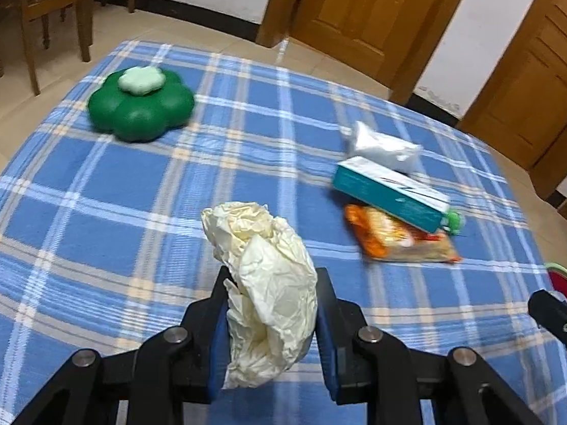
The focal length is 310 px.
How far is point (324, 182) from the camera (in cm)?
25.9
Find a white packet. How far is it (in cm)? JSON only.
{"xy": [383, 147], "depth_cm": 27.9}
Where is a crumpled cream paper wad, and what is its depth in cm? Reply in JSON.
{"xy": [266, 282], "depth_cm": 9.4}
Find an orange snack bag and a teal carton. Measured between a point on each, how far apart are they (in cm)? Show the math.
Orange snack bag: at (399, 238), depth ≈ 20.8 cm
Teal carton: at (388, 193), depth ≈ 21.3 cm
Offset in the image plane ≈ 3.3 cm
Depth offset = 21.3 − 20.8 = 0.5 cm
Straight-line distance = √(offset in the image plane² + depth offset²) = √(3.3² + 0.5²) = 3.3 cm
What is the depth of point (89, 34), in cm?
124.8
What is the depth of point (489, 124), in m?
1.767
